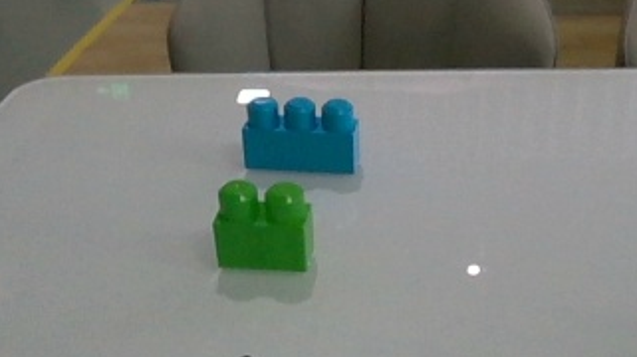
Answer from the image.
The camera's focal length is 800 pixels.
The longest measurement of the block at (296, 139) is around 10 centimeters.
A grasp on the block at (296, 139) requires a jaw opening of about 6 centimeters.
